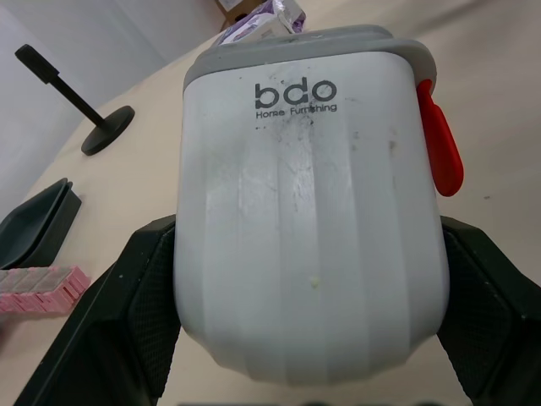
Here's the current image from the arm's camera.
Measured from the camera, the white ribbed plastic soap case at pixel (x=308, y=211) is 0.07 metres away.
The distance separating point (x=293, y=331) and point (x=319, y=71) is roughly 0.06 metres.
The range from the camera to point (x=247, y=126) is 0.08 metres.
